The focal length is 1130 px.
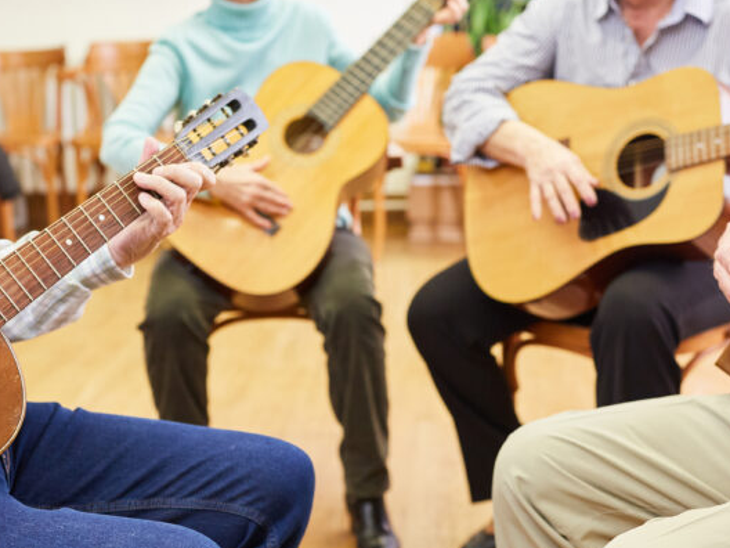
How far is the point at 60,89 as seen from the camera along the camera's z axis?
5.31m

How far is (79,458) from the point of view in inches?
58.6

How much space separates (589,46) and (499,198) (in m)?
0.38

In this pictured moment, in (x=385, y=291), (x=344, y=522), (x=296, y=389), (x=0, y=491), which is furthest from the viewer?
(x=385, y=291)

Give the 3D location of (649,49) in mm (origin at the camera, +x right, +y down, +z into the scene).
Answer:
(569, -450, 2256)

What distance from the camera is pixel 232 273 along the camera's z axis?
7.52ft

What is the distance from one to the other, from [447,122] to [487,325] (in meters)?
0.46

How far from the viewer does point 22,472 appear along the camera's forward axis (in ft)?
4.82

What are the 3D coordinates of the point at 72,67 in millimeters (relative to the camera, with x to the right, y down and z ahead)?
(-1517, -1073, 5802)

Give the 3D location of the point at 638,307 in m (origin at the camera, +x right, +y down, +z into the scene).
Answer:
(0.48, 0.06, 1.98)

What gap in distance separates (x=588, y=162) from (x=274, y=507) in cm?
99

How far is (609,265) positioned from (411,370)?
1.46m

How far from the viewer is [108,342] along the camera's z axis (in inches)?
151

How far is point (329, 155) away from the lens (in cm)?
235

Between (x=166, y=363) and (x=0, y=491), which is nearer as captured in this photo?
(x=0, y=491)

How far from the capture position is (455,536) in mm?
2415

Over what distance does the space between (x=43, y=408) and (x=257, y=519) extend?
33 centimetres

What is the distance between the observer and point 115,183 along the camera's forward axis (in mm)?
1451

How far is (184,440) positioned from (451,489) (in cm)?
124

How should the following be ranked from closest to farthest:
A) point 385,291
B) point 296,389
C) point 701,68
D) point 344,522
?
point 701,68
point 344,522
point 296,389
point 385,291

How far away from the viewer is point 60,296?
61.4 inches

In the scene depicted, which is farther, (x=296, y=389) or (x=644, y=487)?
(x=296, y=389)

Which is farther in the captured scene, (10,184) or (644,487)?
(10,184)
